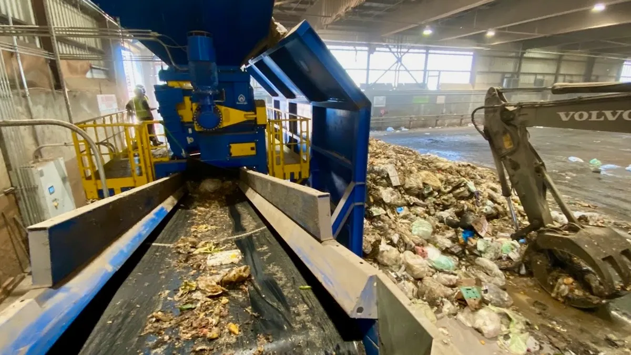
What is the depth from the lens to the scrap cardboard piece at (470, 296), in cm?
317.2
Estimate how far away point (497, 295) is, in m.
3.21
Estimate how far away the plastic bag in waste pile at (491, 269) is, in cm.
371.0
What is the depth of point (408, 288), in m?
3.30
